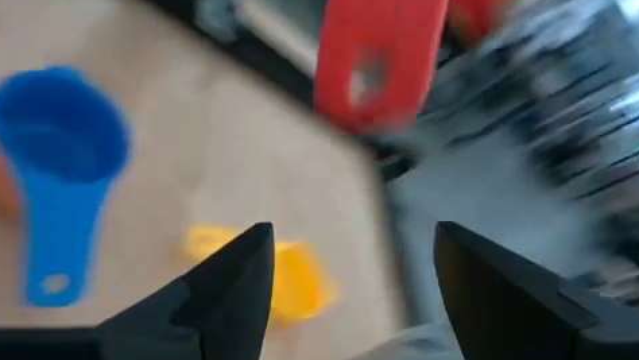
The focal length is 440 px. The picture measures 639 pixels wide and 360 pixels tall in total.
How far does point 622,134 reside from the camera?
11.577ft

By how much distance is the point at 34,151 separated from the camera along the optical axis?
274 millimetres

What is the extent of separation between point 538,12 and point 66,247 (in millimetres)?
3728

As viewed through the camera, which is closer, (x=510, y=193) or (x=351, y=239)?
(x=351, y=239)

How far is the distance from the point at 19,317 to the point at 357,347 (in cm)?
29.6

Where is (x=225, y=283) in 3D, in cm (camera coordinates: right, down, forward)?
(-1.5, 1.7, 7.2)

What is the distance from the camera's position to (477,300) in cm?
8.5

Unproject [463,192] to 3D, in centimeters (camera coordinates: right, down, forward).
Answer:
(116.6, 9.7, 357.0)

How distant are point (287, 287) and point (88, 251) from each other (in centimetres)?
19.1

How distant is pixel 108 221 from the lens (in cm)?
29.9

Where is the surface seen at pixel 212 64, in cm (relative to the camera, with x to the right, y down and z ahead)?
(-12.0, -13.0, 48.0)

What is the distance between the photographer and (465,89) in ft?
11.881

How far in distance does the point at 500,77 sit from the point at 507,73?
0.058 meters

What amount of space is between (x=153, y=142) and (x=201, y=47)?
0.540 ft

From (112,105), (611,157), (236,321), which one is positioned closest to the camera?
(236,321)

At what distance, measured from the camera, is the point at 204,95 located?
44.4cm

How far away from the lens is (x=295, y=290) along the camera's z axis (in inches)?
15.21

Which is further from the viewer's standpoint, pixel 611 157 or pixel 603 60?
pixel 611 157

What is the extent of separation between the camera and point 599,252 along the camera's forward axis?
3.833 m

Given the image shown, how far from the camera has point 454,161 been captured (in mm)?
3860

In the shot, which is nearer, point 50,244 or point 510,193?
point 50,244

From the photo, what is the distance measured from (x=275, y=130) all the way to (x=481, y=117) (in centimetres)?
359.0

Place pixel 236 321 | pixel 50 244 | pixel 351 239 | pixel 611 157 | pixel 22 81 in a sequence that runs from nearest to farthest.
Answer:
pixel 236 321 < pixel 50 244 < pixel 22 81 < pixel 351 239 < pixel 611 157
